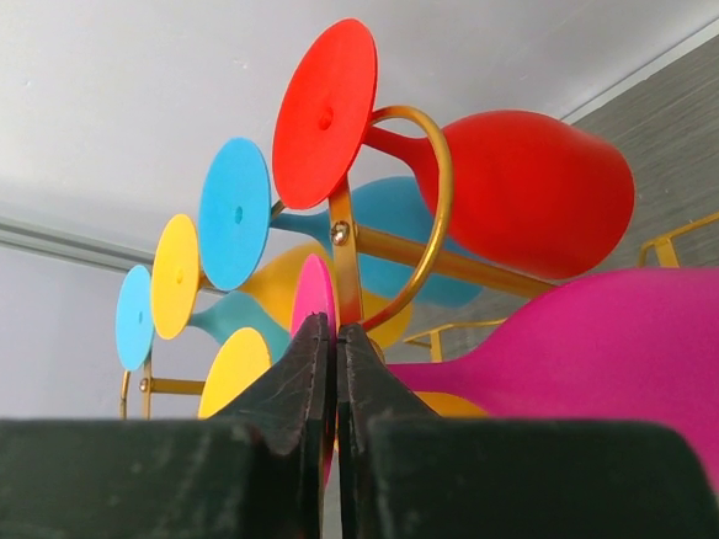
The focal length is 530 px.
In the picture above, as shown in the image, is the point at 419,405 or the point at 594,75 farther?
the point at 594,75

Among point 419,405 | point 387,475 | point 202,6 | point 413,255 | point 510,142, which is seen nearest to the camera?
point 387,475

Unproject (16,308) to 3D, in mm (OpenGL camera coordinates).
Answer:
(-443, -50, -669)

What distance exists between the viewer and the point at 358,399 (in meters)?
0.089

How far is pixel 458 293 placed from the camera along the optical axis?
332 mm

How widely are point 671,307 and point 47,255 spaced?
0.757 metres

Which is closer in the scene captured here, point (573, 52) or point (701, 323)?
point (701, 323)

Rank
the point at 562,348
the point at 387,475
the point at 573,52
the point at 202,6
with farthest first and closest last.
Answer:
the point at 573,52, the point at 202,6, the point at 562,348, the point at 387,475

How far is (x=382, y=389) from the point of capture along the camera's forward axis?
0.310 ft

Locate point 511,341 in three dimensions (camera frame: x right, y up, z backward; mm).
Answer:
(48, -23, -169)

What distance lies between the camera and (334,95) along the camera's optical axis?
0.208 meters

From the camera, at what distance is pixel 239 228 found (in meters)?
0.260

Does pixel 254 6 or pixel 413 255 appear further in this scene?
pixel 254 6

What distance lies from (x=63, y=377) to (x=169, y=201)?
267 mm

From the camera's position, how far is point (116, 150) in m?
0.580

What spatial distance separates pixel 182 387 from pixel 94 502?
1.161 feet

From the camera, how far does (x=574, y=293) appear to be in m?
0.176

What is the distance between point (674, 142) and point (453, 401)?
1.325ft

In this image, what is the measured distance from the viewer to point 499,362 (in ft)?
0.539

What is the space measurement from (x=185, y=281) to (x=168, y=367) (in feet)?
1.683

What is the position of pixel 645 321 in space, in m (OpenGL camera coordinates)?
(0.087, -0.016, -0.164)

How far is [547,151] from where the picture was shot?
9.89 inches

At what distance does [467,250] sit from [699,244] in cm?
25.7
